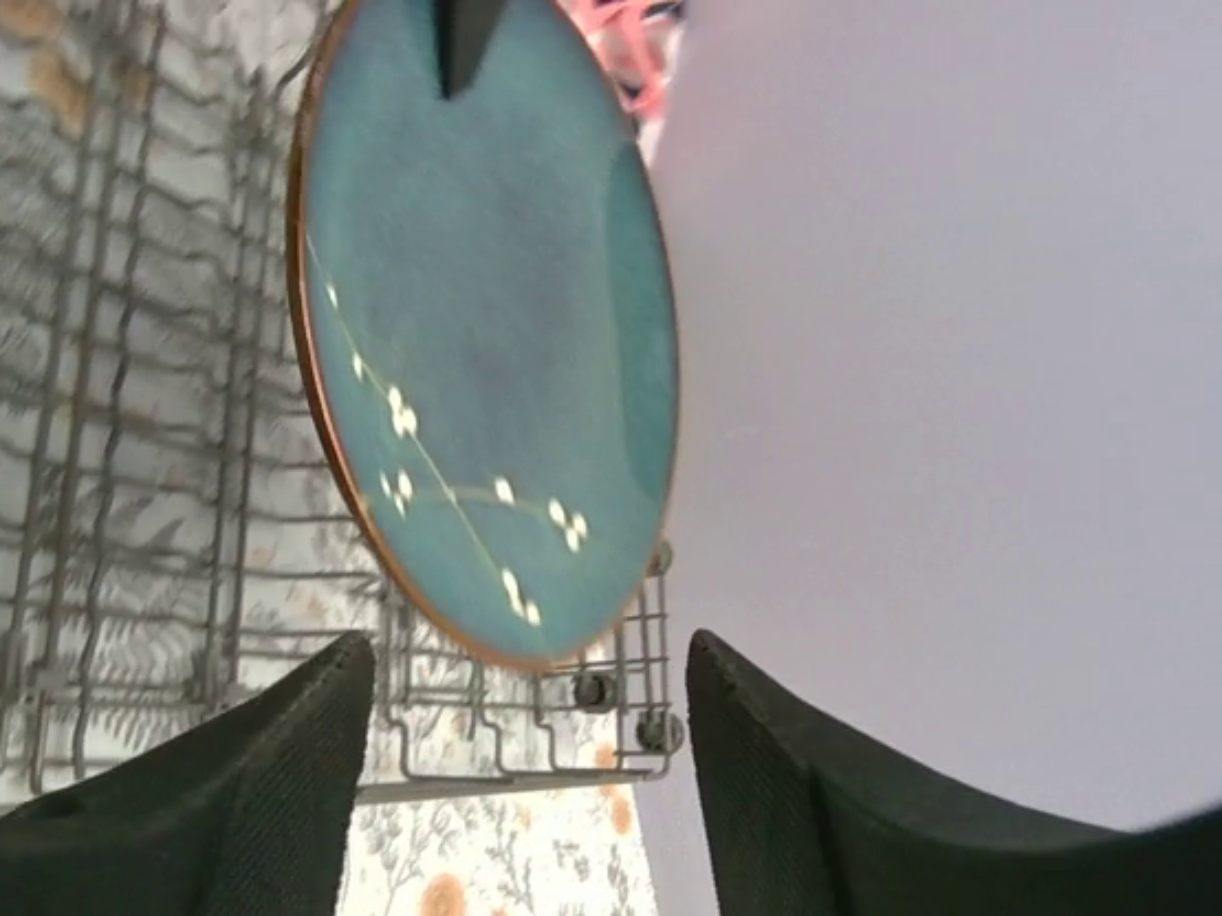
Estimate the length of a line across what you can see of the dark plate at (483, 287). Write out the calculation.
True span ≈ 16.9 cm
Edges: (476, 82), (495, 661)
Apparent span = √((495 − 476)² + (661 − 82)²) = 579 px
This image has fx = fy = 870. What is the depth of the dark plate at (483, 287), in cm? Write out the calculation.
Distance from the camera = focal length × true span ÷ apparent span = 870 × 16.9 ÷ 579 = 25.4 cm
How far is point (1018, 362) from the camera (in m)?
0.52
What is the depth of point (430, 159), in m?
0.24
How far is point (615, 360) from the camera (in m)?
0.32
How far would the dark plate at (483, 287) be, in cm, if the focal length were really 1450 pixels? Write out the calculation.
Distance from the camera = focal length × true span ÷ apparent span = 1450 × 16.9 ÷ 579 = 42.3 cm
